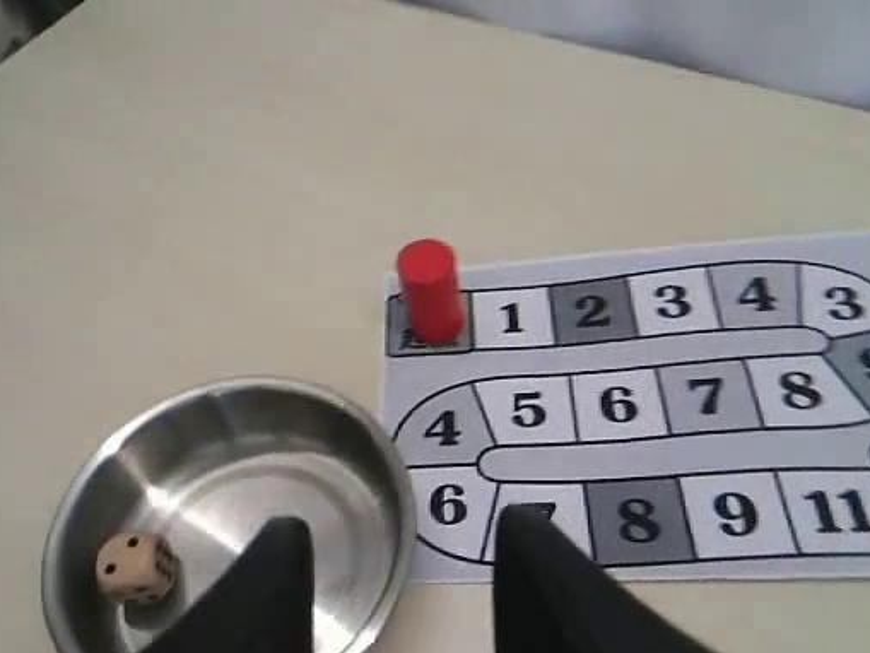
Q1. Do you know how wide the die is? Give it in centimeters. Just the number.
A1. 3.8

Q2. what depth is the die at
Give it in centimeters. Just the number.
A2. 41.3

